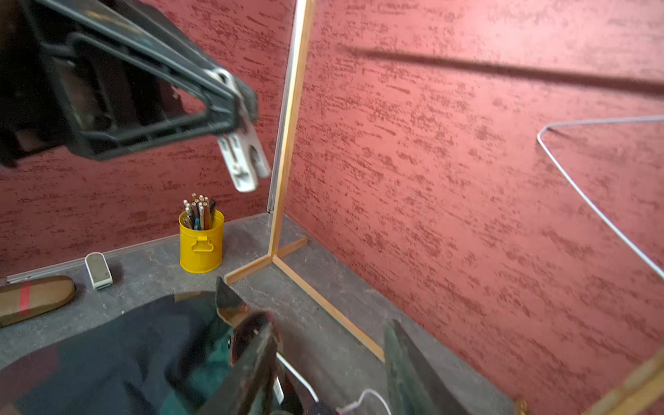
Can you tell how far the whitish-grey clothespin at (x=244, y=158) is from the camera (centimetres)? That's 12.1cm.
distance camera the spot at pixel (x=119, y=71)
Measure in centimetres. About 11.0cm.
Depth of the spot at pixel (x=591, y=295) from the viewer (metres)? 0.376m from the camera.
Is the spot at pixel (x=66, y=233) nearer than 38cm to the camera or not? No
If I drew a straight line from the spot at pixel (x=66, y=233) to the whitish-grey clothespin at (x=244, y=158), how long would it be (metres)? 0.673m
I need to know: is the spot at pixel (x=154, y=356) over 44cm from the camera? No
